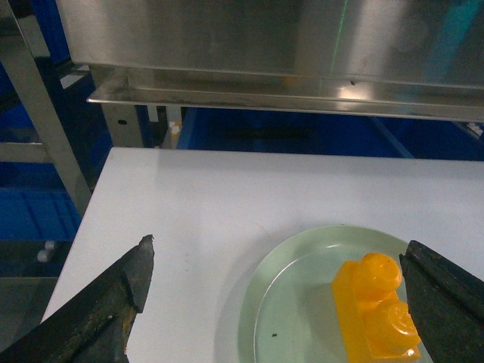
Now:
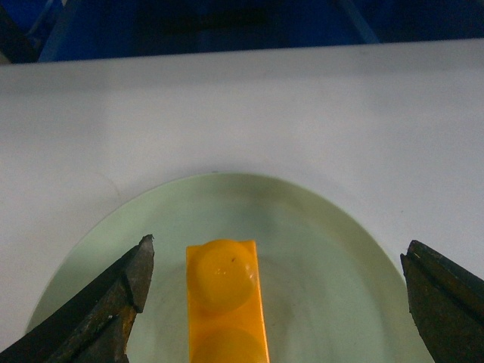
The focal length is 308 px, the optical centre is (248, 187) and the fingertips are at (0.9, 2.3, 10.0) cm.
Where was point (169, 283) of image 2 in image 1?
[313, 295]
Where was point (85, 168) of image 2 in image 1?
[242, 218]
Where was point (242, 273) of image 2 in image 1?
[395, 268]
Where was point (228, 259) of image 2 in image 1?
[386, 260]
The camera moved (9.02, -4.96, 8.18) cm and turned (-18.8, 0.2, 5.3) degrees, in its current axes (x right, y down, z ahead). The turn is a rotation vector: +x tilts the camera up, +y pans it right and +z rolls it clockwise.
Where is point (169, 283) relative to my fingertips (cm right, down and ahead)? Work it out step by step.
In image 1: (313, 295)
Lens distortion: small
Corrected for the turn = (313, 295) rotated by (18.8, -0.2, -5.3) degrees = (313, 184)
Parallax in x = 313 - 169 = 144 px
Pixels from centre = 313 - 248 = 65 px
Depth = (focal length * move right - pixels from centre * move ahead) / parallax = (308 * 9.02 - 65 * 8.18) / 144 = (2778.16 - 531.7) / 144 = 2246.46 / 144 = 15.6 cm
Right of the camera = (x - centre x) * depth / focal length = (169 - 248) * 15.6 / 308 = -4.0 cm
Down from the camera = (y - centre y) * depth / focal length = (283 - 187) * 15.6 / 308 = 4.9 cm
Offset = (right, down, depth) - fingertips = (-4.0, 4.9, 15.6) - (0.9, 2.3, 10.0) = (-4.9, 2.6, 5.6) cm
Would closing now pinch that exact spot? no
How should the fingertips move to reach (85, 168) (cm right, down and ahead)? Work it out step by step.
In image 1: (242, 218)
Lens distortion: small
Corrected for the turn = (242, 218) rotated by (18.8, -0.2, -5.3) degrees = (239, 116)
Parallax in x = 239 - 85 = 154 px
Pixels from centre = 239 - 248 = -9 px
Depth = (focal length * move right - pixels from centre * move ahead) / parallax = (308 * 9.02 - (-9) * 8.18) / 154 = (2778.16 - (-73.62)) / 154 = 2851.78 / 154 = 18.5 cm
Right of the camera = (x - centre x) * depth / focal length = (85 - 248) * 18.5 / 308 = -9.8 cm
Down from the camera = (y - centre y) * depth / focal length = (168 - 187) * 18.5 / 308 = -1.1 cm
Offset = (right, down, depth) - fingertips = (-9.8, -1.1, 18.5) - (0.9, 2.3, 10.0) = (-10.7, -3.4, 8.5) cm
Would closing now pinch that exact spot? no
